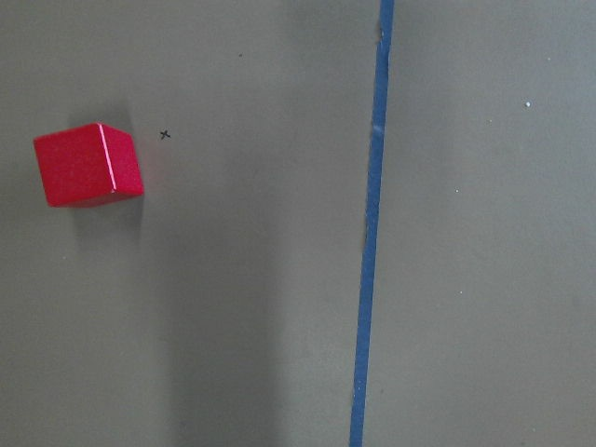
Input: How far are pixel (569, 277) and pixel (116, 322) from each other?
a: 35.6 centimetres
b: 68.0 centimetres
c: 18.6 centimetres
Output: a: 35.6 centimetres
Input: How far does the camera sit from pixel (192, 15)?
a: 33.3 centimetres
b: 20.7 centimetres
Output: a: 33.3 centimetres
Input: Determine whether pixel (138, 158) is located at a distance greater than 15 centimetres from the camera.
a: Yes
b: No
Output: a: Yes
Input: the depth at pixel (116, 322)?
a: 11.0 centimetres
b: 34.7 centimetres
c: 6.2 centimetres
d: 19.5 centimetres
Output: b: 34.7 centimetres
Input: Need depth of pixel (358, 431) from the camera.
a: 68.0 centimetres
b: 17.0 centimetres
c: 34.0 centimetres
Output: c: 34.0 centimetres
Input: 80 centimetres: is pixel (569, 277) farther than that from the camera?
a: No
b: Yes
Output: a: No
